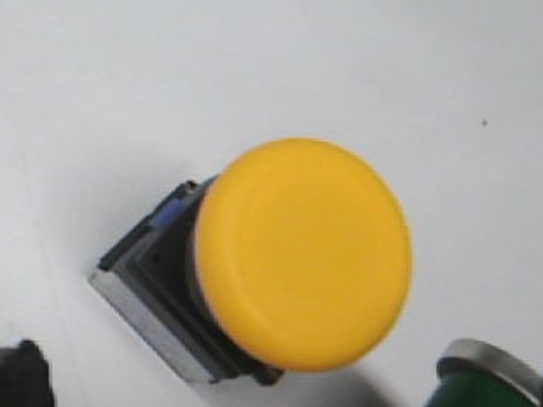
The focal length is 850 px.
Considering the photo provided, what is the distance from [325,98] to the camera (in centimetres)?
23.5

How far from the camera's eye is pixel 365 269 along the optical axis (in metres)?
0.14

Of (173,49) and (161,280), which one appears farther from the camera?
(173,49)

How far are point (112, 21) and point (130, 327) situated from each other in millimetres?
75

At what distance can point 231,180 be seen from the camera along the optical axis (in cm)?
13.9

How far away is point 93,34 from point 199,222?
9.2 cm

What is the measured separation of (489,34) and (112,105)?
123 millimetres

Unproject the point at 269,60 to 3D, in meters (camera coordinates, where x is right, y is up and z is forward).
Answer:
(0.000, 0.039, 0.231)

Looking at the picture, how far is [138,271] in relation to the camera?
17.0 cm

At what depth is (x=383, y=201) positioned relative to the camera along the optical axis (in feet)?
0.48

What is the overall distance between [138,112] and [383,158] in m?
0.07

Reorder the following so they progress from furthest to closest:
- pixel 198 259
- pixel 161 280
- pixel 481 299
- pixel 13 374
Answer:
pixel 481 299 > pixel 161 280 > pixel 198 259 > pixel 13 374

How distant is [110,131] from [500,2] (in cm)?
13.5

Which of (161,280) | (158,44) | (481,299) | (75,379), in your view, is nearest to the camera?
(161,280)

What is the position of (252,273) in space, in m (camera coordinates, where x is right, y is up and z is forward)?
(-0.003, -0.011, 0.135)

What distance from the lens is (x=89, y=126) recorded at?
0.21 m

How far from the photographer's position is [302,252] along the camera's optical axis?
139 mm

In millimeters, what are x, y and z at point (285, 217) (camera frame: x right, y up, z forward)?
(2, -2, 139)

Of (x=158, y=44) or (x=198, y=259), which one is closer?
(x=198, y=259)

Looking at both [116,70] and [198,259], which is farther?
[116,70]

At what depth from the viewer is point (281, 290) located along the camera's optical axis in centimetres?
13.6

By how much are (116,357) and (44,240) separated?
3.1 centimetres

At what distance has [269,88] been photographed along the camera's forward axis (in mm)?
229
